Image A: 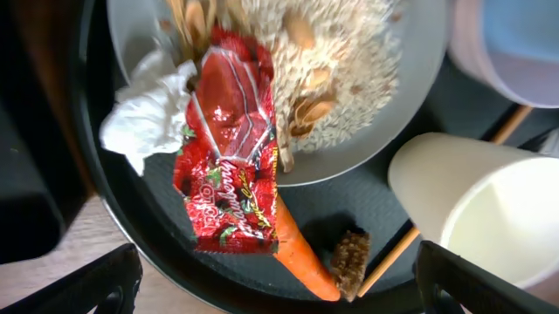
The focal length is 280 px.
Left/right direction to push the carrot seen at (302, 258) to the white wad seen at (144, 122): left.
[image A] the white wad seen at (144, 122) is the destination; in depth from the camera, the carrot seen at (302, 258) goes closer
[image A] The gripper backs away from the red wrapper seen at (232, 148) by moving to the right.
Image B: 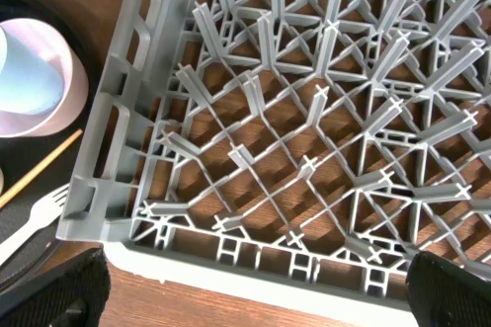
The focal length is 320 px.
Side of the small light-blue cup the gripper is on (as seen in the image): right
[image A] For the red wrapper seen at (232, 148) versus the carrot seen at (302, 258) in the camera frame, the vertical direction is up.
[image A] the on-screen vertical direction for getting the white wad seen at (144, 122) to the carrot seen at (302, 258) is down
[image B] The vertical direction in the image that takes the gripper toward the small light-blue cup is up.
